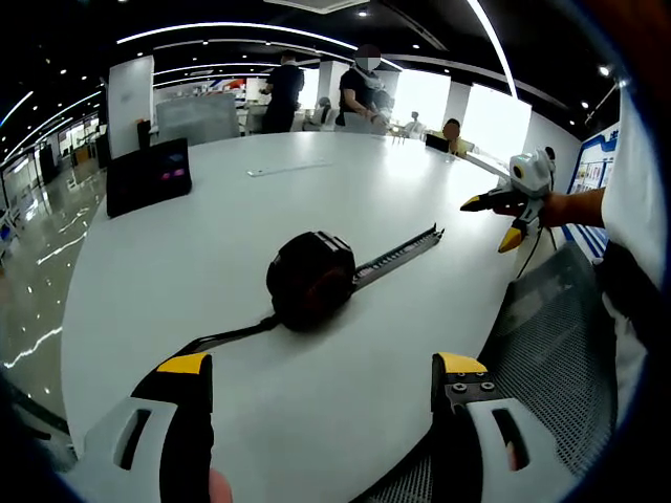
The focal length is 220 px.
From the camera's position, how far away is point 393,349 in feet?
0.696

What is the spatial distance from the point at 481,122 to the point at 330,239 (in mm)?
5557

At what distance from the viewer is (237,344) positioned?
0.633 feet

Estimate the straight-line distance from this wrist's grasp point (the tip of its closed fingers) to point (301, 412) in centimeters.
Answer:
8.8

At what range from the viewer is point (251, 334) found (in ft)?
0.669

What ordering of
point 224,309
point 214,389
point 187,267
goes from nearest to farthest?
point 214,389 → point 224,309 → point 187,267

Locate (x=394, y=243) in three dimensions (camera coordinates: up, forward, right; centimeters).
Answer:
(2.0, 36.4, 11.0)

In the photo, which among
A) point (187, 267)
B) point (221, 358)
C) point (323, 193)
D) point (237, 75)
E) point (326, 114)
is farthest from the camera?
point (237, 75)

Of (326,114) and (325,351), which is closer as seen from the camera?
(325,351)

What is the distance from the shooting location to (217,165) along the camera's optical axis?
0.597 metres

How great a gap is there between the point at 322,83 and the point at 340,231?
6359 millimetres

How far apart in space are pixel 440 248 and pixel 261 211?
33.9cm

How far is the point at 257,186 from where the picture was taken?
482 mm

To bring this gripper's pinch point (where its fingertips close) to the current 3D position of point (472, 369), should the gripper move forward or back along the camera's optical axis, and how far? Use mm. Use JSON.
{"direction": "back", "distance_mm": 33}

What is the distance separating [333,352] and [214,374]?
118mm

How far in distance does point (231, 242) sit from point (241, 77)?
673.9 cm

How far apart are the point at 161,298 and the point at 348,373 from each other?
0.777 feet

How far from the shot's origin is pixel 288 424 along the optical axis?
144 millimetres

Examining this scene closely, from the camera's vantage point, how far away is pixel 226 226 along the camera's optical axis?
34.4cm

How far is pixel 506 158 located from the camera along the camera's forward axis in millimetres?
3300

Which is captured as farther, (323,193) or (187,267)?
(323,193)

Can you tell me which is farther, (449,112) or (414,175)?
(449,112)

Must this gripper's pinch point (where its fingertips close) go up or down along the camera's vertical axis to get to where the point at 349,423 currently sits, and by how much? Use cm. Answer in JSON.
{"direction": "down", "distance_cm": 8.7}

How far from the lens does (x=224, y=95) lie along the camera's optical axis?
2.919 feet

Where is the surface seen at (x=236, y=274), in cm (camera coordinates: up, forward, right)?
(-2.4, 26.8, -11.9)

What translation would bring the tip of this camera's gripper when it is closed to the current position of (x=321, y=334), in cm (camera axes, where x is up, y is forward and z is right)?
(-2.3, 10.2, -1.2)

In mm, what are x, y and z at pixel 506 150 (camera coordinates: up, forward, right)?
(2269, 3231, 3835)
